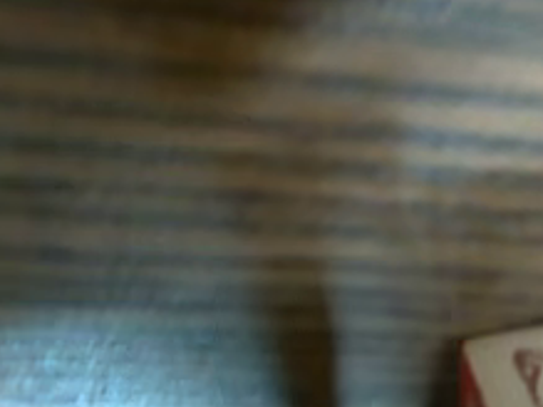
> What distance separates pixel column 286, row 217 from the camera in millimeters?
75
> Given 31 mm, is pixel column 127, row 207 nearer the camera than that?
No.
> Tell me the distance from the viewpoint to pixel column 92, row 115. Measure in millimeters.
68
